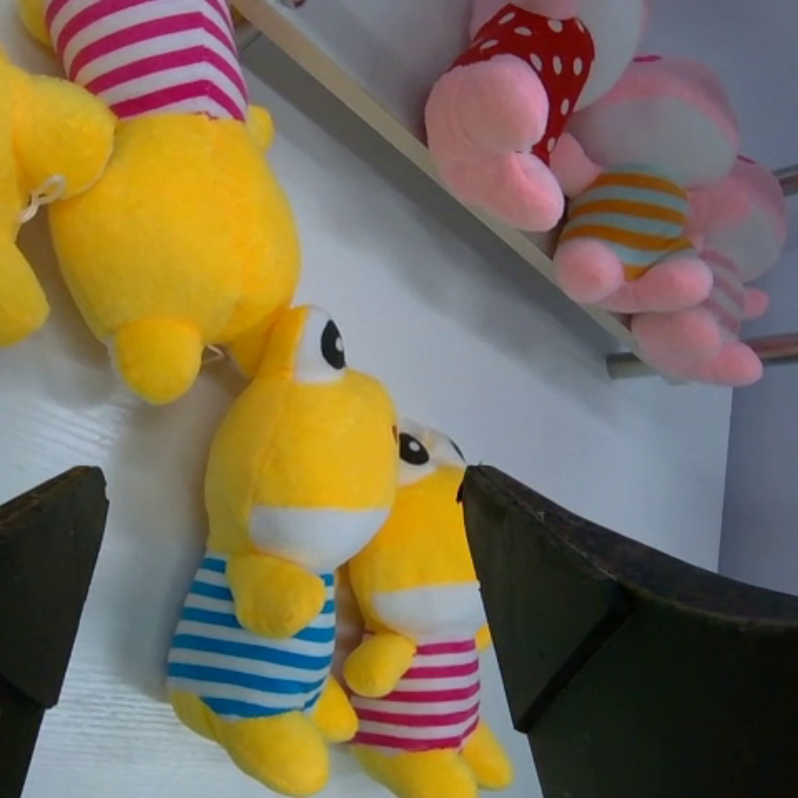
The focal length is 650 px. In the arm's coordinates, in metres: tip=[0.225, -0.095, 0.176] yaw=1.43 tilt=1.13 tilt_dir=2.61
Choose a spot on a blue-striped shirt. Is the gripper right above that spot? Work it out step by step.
Blue-striped shirt: pixel (246, 674)
Where the gripper would land: (50, 478)
Gap right in the picture ≈ 0.063 m
Gap up in the picture ≈ -0.081 m
Picture right, in the arm's axes = (cos(yaw), sin(yaw)) = (cos(1.43), sin(1.43)) = (0.140, 0.990)
Picture up, in the arm's axes = (-sin(yaw), cos(yaw)) = (-0.990, 0.140)
Move = gap right × picture right + gap up × picture up = 0.063 × (0.140, 0.990) + (-0.081) × (-0.990, 0.140) = (0.089, 0.051) m
New position = tip + move = (0.225, -0.095) + (0.089, 0.051) = (0.314, -0.044) m
Length of the move = √(0.089² + 0.051²) = 0.103 m
Lined up (within 0.02 m)? 0.103 ≥ 0.02, so no
